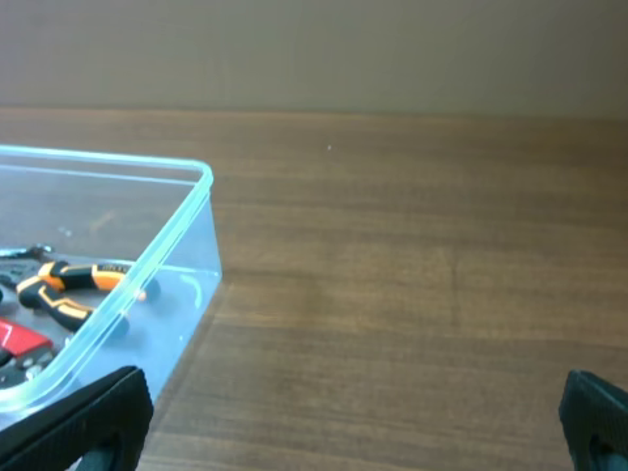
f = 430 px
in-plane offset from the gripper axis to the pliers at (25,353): Left by 211 mm, down by 108 mm.
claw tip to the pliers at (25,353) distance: 274 mm.
